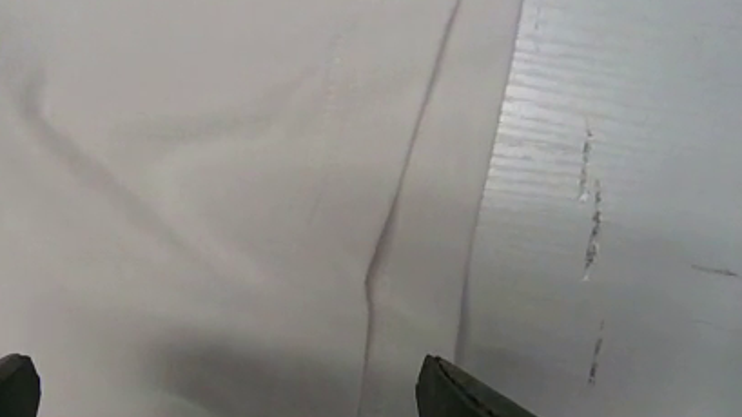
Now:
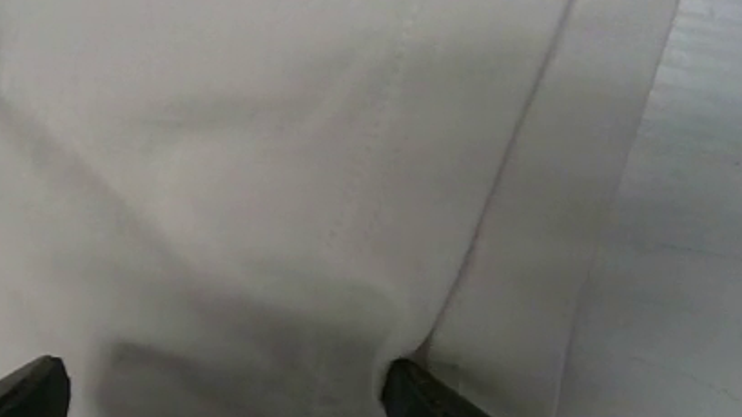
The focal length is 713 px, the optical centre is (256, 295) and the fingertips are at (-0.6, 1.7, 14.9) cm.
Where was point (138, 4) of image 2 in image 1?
[147, 51]
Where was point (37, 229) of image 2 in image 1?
[69, 225]
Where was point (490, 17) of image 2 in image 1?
[391, 56]
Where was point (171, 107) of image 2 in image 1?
[172, 126]
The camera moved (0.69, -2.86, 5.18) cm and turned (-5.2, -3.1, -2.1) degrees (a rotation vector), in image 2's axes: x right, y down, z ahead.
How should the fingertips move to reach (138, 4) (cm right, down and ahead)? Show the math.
Match in image 1: (147, 51)
Lens distortion: small
With the camera's turn undone = (147, 51) rotated by (5.2, 3.1, 2.1) degrees = (193, -25)
Parallax in x = 193 - 138 = 55 px
Pixels from centre = 193 - 256 = -63 px
Depth = (focal length · move right - pixels from centre · move ahead) / parallax = (713 · 0.69 - (-63) · 5.18) / 55 = (491.97 - (-326.34)) / 55 = 818.31 / 55 = 14.9 cm
Right of the camera = (x - centre x) · depth / focal length = (138 - 256) · 14.9 / 713 = -2.5 cm
Down from the camera = (y - centre y) · depth / focal length = (4 - 295) · 14.9 / 713 = -6.1 cm
From the fingertips = (right, down, depth) - fingertips = (-2.5, -6.1, 14.9) - (-0.6, 1.7, 14.9) = (-1.9, -7.8, 0.0) cm
Between the fingers? no
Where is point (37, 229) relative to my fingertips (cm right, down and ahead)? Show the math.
Match in image 1: (69, 225)
Lens distortion: small
With the camera's turn undone = (69, 225) rotated by (5.2, 3.1, 2.1) degrees = (111, 154)
Parallax in y = 154 - 229 = -75 px
Pixels from centre = 154 - 295 = -141 px
Depth = (focal length · move down - pixels from centre · move ahead) / parallax = (713 · (-2.86) - (-141) · 5.18) / (-75) = (-2039.18 - (-730.38)) / (-75) = -1308.8 / (-75) = 17.5 cm
Right of the camera = (x - centre x) · depth / focal length = (37 - 256) · 17.5 / 713 = -5.4 cm
Down from the camera = (y - centre y) · depth / focal length = (229 - 295) · 17.5 / 713 = -1.6 cm
From the fingertips = (right, down, depth) - fingertips = (-5.4, -1.6, 17.5) - (-0.6, 1.7, 14.9) = (-4.8, -3.3, 2.6) cm
Between the fingers? no
